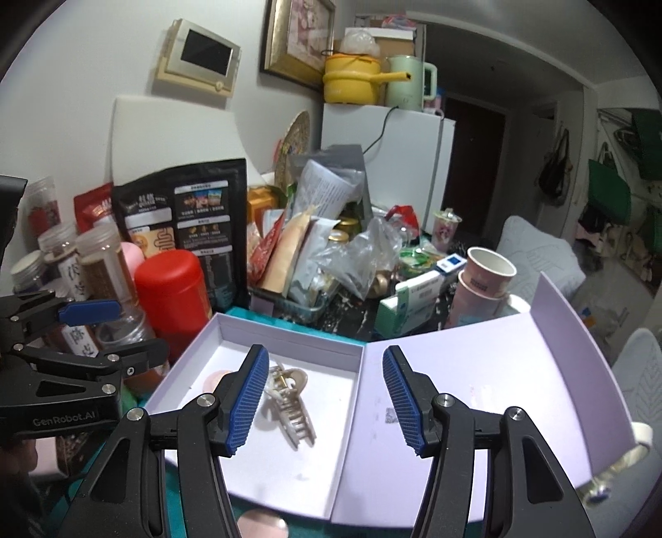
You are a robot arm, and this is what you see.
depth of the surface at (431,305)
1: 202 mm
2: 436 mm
2
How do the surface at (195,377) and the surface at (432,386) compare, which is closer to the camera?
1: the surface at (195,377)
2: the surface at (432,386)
2
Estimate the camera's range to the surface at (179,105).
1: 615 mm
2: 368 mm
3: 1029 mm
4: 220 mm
2
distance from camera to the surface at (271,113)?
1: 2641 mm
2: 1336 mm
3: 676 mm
3
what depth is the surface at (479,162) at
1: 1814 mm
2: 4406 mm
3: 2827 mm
3
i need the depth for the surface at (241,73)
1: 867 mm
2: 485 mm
2
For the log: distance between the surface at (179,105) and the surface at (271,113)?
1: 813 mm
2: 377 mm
2
